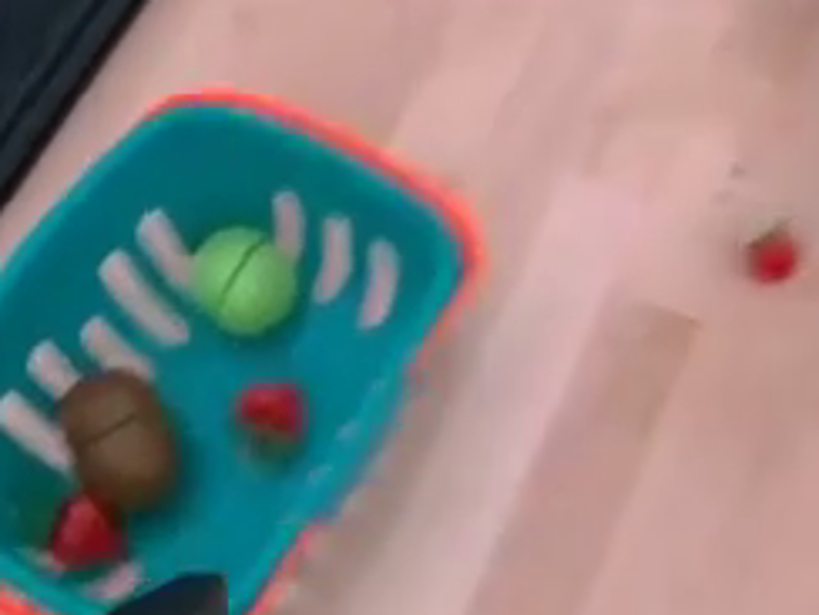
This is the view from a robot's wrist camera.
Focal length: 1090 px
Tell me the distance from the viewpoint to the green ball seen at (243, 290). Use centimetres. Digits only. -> 49.9
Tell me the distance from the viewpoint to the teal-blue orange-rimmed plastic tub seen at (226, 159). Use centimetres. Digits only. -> 48.6
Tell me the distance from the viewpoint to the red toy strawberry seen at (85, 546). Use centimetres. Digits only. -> 47.3
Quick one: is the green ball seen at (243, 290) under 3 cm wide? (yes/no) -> no
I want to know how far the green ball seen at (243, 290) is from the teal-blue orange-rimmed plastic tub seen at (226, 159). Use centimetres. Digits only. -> 5.9
